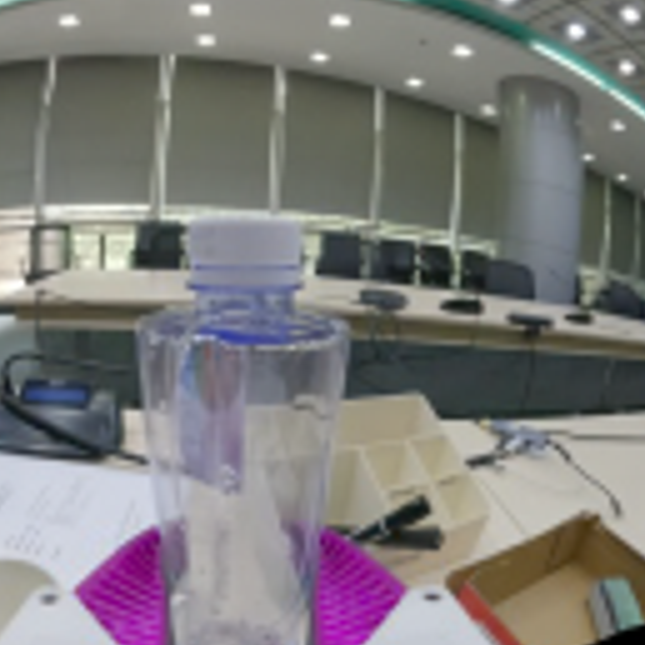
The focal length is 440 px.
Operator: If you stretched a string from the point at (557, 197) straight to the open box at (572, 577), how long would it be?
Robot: 14.1 ft.
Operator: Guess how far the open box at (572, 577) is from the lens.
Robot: 1.2 ft.
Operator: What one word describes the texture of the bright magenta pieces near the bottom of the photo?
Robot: Ridged
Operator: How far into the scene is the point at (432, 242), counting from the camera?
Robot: 19.7 ft.
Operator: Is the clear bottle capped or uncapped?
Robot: The bottle has its cap on.
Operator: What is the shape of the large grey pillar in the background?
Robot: A round cylinder
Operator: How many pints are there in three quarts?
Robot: Six pints
